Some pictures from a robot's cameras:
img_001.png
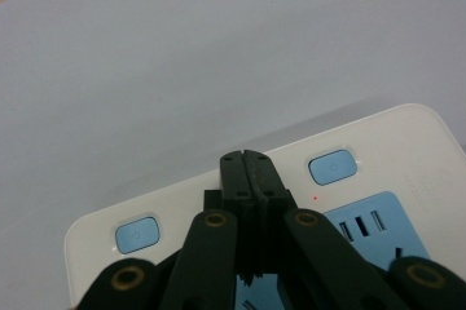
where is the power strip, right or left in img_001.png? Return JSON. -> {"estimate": "right"}
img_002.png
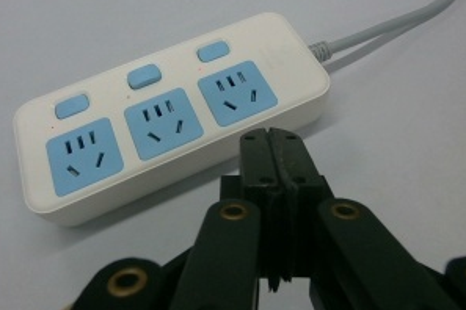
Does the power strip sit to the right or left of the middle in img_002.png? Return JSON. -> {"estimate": "left"}
